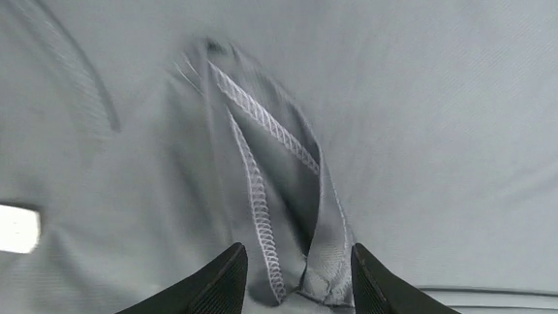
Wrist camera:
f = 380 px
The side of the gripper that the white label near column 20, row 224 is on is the left.
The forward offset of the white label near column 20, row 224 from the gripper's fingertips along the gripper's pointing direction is 1.0 centimetres.
